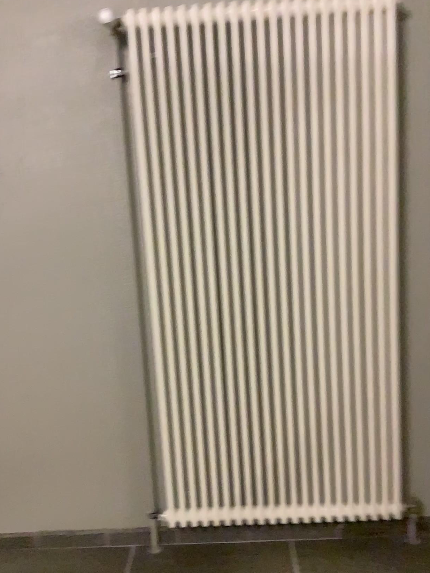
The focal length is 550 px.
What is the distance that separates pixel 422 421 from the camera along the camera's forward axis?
91.1 inches

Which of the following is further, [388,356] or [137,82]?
[388,356]

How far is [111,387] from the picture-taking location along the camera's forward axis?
7.61ft

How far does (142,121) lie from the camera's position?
2022 millimetres

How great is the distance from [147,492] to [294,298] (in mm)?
1059

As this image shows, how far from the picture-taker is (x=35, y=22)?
2.09 m

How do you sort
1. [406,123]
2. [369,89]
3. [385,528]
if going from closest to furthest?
[369,89]
[406,123]
[385,528]

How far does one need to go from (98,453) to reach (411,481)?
135 centimetres

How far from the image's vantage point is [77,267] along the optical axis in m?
2.24

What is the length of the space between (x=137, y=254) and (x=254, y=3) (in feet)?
3.35

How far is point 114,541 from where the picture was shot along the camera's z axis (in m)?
2.38

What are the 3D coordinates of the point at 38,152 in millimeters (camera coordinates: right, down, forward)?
(-694, -526, 2173)

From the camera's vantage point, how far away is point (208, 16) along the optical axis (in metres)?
1.95

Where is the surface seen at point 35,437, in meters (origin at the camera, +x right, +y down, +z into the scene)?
(-0.76, 0.64, 2.37)

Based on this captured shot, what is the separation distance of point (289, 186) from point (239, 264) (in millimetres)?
346

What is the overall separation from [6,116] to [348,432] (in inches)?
72.2

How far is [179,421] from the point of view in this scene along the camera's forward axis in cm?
225

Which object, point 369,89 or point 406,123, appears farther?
point 406,123

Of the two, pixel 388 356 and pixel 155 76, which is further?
pixel 388 356

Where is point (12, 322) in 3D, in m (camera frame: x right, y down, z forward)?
(-0.84, 0.15, 2.29)

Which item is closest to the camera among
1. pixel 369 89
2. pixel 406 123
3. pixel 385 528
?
pixel 369 89

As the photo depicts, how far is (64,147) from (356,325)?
1335 millimetres

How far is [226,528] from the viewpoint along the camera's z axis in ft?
7.86
